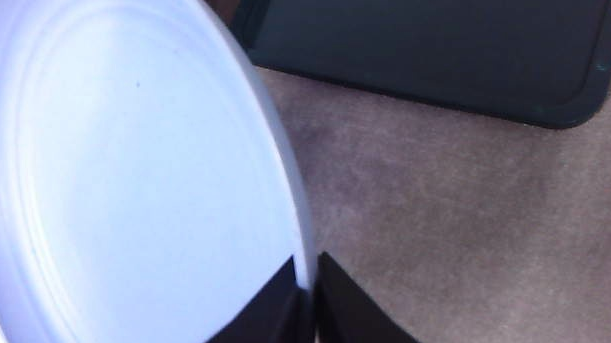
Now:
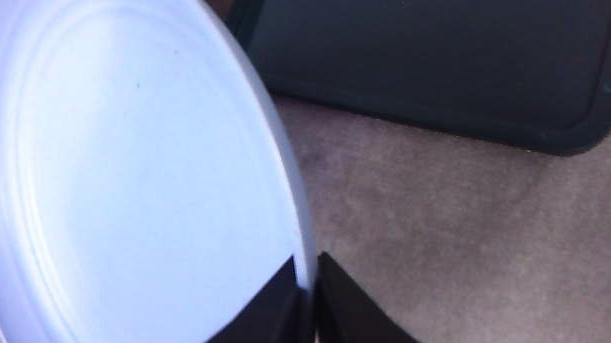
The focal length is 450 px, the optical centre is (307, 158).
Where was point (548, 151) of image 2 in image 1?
[543, 124]
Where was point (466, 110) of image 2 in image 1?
[468, 87]
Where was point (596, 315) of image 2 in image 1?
[584, 273]
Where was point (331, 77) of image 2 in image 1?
[340, 56]
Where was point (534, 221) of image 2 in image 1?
[528, 188]
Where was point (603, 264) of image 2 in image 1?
[591, 227]
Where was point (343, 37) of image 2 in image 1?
[353, 19]
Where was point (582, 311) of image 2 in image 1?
[571, 270]
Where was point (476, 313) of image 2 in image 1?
[473, 272]
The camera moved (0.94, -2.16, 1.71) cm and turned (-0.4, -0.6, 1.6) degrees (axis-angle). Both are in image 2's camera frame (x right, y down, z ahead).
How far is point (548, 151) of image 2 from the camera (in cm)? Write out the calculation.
In image 1: (543, 124)
Lens distortion: small
Corrected for the turn = (543, 124) rotated by (0.4, 0.6, -1.6) degrees = (548, 114)
Shift in y = 114 - 151 = -37 px
Pixels from centre = 114 - 158 = -44 px
Depth = (focal length * move down - pixels from centre * move ahead) / shift = (450 * (-2.16) - (-44) * 1.71) / (-37) = (-972 - (-75.24)) / (-37) = -896.76 / (-37) = 24.2 cm
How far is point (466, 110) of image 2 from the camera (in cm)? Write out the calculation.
In image 1: (468, 87)
Lens distortion: small
Corrected for the turn = (468, 87) rotated by (0.4, 0.6, -1.6) degrees = (471, 79)
Shift in y = 79 - 110 = -31 px
Pixels from centre = 79 - 158 = -79 px
Depth = (focal length * move down - pixels from centre * move ahead) / shift = (450 * (-2.16) - (-79) * 1.71) / (-31) = (-972 - (-135.09)) / (-31) = -836.91 / (-31) = 27.0 cm
